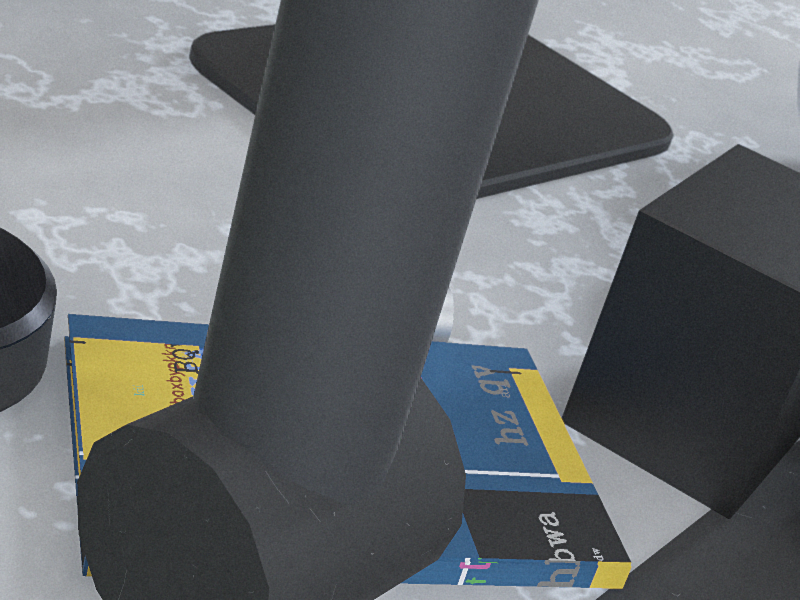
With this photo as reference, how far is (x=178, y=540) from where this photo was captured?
1.063 ft

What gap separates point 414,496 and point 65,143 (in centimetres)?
37.2

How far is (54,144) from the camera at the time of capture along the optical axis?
66.3cm

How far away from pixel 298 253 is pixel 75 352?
9.77 inches

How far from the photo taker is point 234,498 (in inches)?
12.16

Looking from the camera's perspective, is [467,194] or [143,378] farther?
[143,378]

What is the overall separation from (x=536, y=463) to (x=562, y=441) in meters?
0.019

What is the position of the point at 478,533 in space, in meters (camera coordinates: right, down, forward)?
(0.025, 0.075, 0.494)

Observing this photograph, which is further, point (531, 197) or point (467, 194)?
point (531, 197)

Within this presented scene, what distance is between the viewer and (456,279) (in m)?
0.649

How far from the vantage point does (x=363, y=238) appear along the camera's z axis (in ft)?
0.947

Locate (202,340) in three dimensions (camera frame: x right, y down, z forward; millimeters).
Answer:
(-70, 14, 547)

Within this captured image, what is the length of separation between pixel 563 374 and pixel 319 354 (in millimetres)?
315

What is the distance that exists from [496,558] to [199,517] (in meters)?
0.187

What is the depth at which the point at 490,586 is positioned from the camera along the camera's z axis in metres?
0.491

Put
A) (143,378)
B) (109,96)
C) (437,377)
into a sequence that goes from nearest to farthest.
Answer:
(143,378) → (437,377) → (109,96)

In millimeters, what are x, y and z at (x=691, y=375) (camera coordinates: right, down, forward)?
(102, 26, 540)

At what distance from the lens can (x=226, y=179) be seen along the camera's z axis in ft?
2.210

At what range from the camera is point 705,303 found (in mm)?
528

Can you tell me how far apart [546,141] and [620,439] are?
0.783 ft

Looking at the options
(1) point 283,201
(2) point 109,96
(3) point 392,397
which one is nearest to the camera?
(1) point 283,201

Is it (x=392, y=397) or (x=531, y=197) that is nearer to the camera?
(x=392, y=397)

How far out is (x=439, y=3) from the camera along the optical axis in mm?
264
